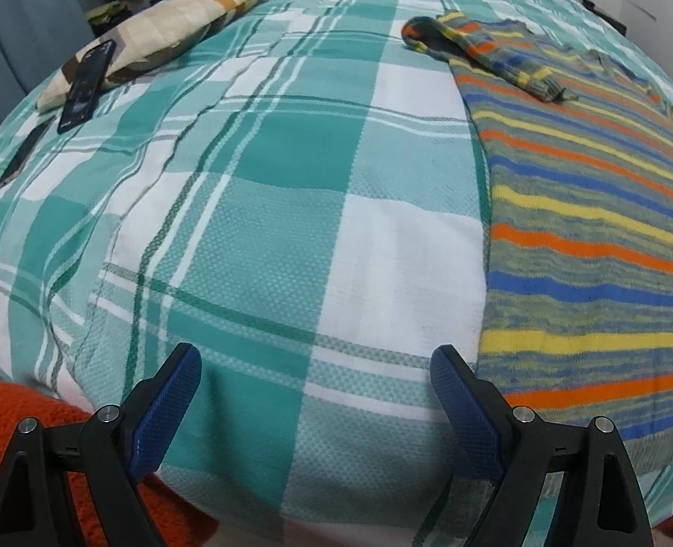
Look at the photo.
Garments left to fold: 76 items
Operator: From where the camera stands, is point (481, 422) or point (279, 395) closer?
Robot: point (481, 422)
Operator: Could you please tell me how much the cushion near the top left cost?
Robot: Sorry, the photo can't show its price.
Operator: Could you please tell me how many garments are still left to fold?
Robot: 76 items
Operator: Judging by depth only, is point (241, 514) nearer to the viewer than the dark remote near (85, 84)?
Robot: yes
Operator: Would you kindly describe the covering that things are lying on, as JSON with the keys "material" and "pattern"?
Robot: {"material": "fabric", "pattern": "checked"}
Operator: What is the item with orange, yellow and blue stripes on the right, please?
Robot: A striped piece of fabric or clothing
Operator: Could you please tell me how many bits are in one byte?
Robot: Eight bits
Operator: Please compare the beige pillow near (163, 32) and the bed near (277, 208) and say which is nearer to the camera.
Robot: bed
